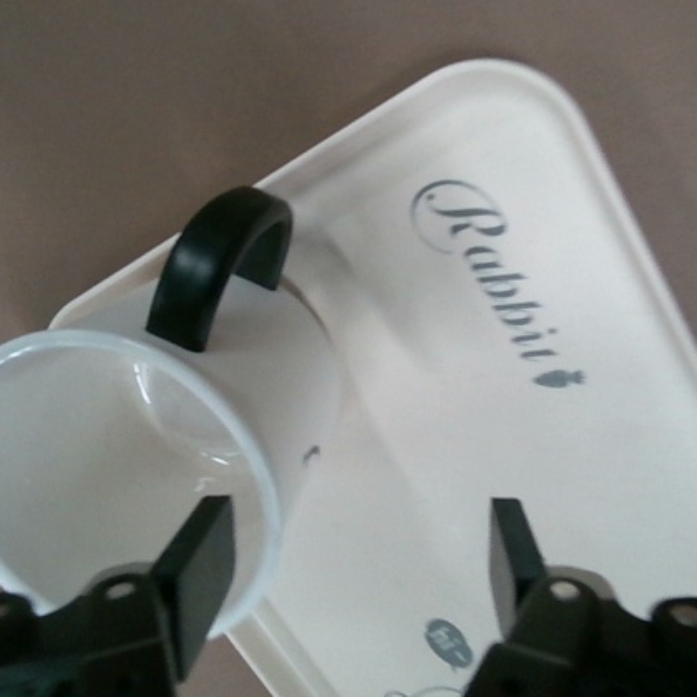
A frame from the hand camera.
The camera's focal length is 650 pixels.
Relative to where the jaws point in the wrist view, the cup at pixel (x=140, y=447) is 0.1 inches up.
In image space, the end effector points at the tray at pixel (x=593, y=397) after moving up.
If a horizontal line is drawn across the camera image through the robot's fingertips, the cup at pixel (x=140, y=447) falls above it.
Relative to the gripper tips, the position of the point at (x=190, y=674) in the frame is lower.
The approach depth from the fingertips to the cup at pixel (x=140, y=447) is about 3.0 inches.
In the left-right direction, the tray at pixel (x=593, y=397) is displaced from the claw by 3.1 inches to the right.
